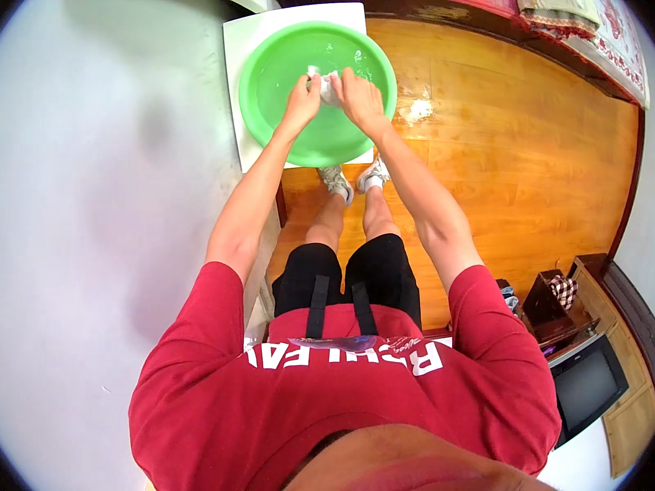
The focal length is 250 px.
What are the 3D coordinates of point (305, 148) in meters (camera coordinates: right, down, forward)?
(-0.052, -0.228, 0.558)

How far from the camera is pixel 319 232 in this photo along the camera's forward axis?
0.71 meters

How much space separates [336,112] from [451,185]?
81.6 centimetres

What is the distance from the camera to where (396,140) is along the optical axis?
1.210ft

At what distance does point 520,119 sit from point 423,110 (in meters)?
0.48

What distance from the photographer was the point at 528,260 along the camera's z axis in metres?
1.24

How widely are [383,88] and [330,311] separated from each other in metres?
0.49

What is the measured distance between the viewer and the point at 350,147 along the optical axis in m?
0.56

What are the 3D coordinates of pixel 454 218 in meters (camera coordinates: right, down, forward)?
(0.160, -0.033, 0.287)

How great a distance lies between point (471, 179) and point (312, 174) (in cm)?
78.5

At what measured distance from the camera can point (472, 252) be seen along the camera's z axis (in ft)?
0.87

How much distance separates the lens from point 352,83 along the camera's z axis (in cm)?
38.4

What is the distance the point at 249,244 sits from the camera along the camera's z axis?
1.103 ft

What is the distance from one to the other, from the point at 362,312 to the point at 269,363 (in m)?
0.29

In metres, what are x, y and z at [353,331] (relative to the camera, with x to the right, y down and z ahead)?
(0.052, 0.168, 0.469)

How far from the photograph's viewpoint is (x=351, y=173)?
3.600 feet

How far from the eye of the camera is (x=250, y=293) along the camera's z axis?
78.7cm

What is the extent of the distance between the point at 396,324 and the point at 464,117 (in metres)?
0.95
